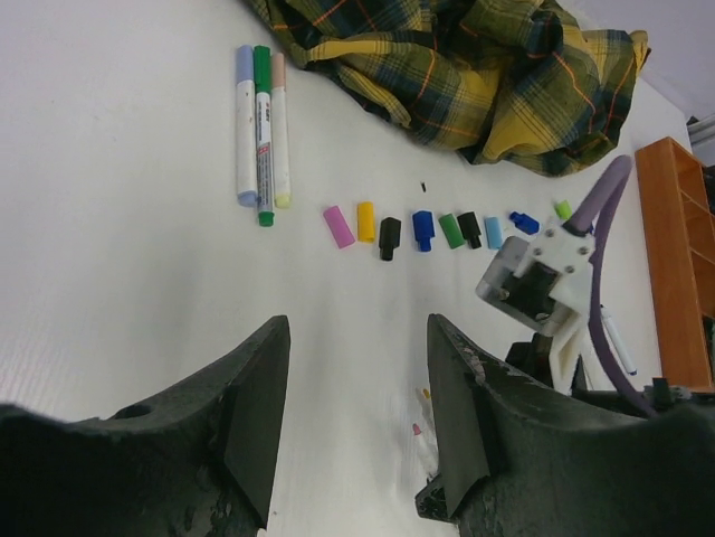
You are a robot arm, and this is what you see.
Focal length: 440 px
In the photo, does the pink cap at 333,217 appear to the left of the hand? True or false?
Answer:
True
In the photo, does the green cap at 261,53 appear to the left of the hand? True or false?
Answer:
True
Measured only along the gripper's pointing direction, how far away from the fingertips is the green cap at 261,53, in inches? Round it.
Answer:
About 10 inches
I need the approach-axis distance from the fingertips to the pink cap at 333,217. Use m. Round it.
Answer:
About 0.15 meters
